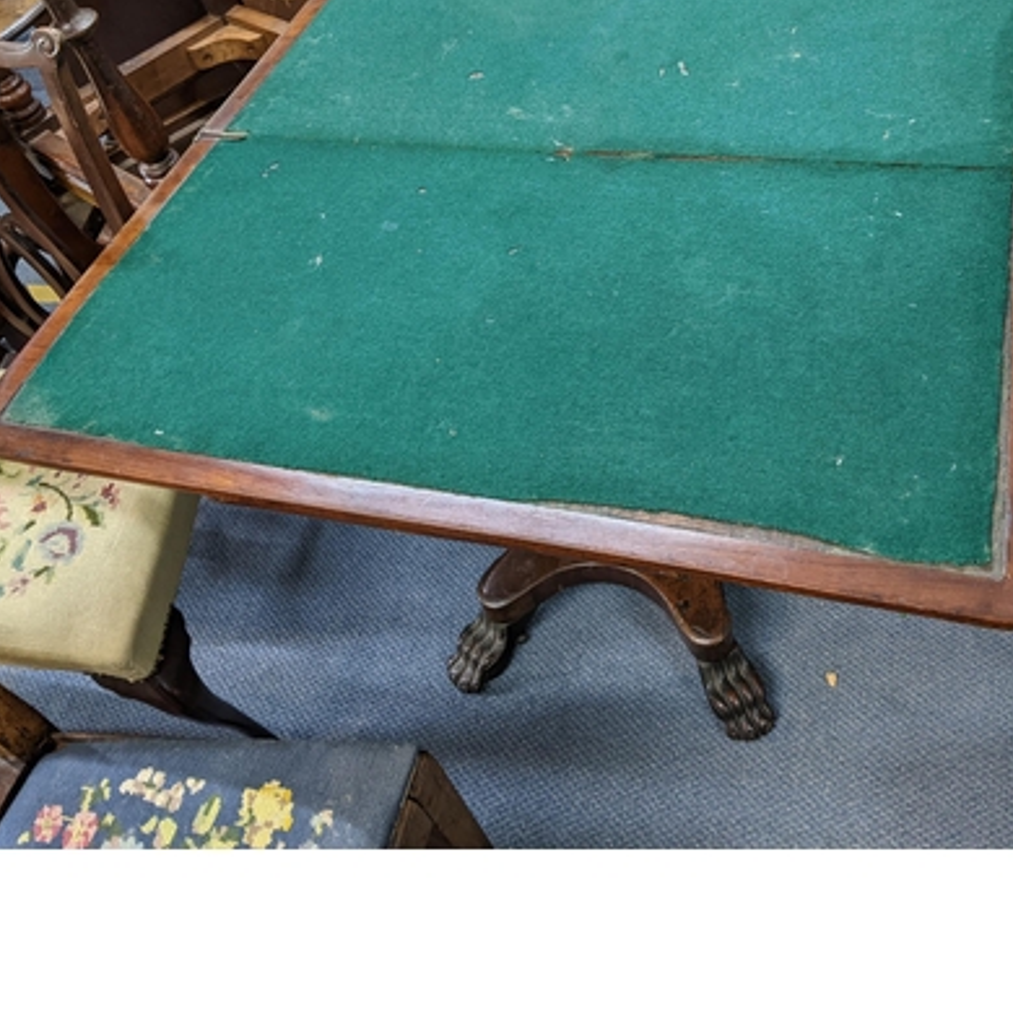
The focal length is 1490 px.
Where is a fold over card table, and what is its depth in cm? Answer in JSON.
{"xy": [609, 279], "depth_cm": 136.1}
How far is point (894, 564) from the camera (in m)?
1.135
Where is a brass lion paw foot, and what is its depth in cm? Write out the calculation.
Location: (484, 653)
Edge pixels: (455, 687), (515, 622)
Size in the image = sqrt((515 - 455)^2 + (687 - 622)^2) = 88 px
True size ≈ 10.5 cm
Depth = focal length * true size / size in the image = 1490 * 10.5 / 88 = 177.8 cm
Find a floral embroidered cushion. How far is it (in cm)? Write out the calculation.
Location: (209, 796)
Edge pixels: (11, 806), (406, 785)
Size in the image = sqrt((406 - 11)^2 + (806 - 785)^2) = 396 px
True size ≈ 35.8 cm
Depth = focal length * true size / size in the image = 1490 * 35.8 / 396 = 134.7 cm
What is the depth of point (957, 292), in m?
1.290
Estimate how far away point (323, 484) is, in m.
1.244
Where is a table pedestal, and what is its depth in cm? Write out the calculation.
Location: (661, 585)
Edge pixels: (479, 596), (759, 676)
Size in the image = sqrt((759 - 479)^2 + (676 - 596)^2) = 291 px
True size ≈ 32.9 cm
Depth = focal length * true size / size in the image = 1490 * 32.9 / 291 = 168.5 cm
